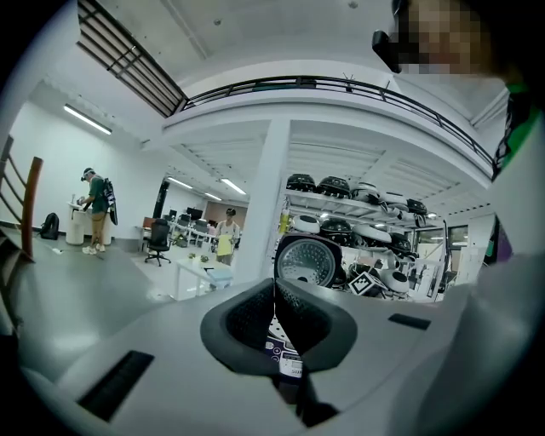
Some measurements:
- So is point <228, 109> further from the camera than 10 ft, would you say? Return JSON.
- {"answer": false}
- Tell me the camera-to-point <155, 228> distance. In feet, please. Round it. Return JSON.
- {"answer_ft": 9}
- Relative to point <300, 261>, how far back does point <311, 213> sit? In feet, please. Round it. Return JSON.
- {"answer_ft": 4}
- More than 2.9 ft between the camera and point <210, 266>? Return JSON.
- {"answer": true}
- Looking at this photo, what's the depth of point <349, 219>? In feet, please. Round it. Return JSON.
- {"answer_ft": 5}
